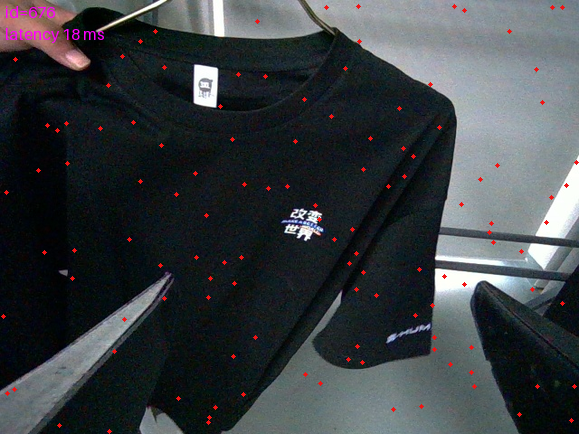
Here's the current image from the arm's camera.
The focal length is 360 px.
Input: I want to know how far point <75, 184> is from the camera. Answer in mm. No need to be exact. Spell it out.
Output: two hundred seventy-six millimetres
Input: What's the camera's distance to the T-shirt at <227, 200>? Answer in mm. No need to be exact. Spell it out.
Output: three hundred nine millimetres
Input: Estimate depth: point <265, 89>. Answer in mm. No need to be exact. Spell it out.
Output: two hundred eighty millimetres
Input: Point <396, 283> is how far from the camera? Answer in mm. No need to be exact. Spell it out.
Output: three hundred sixty-six millimetres
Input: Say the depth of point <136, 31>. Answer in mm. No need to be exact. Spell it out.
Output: two hundred sixty-seven millimetres
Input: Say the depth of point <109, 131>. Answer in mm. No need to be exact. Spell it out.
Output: two hundred sixty-three millimetres
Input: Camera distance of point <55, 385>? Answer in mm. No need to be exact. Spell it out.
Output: sixty-one millimetres
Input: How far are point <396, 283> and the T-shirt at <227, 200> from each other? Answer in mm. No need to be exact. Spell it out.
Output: one hundred ninety millimetres
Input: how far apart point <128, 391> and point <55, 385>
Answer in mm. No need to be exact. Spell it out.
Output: nineteen millimetres
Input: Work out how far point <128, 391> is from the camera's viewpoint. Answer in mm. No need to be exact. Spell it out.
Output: seventy-seven millimetres
